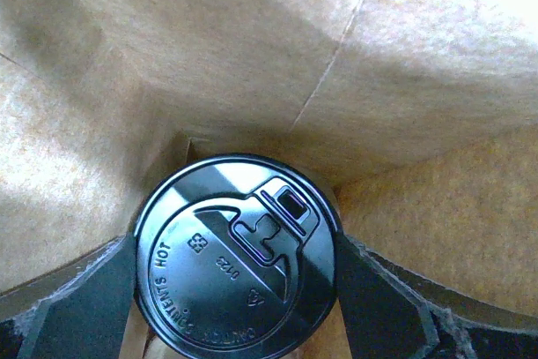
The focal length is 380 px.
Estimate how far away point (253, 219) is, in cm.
14.0
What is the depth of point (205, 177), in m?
0.140
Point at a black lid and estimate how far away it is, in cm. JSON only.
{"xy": [239, 225], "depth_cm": 14.0}
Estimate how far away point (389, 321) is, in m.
0.093
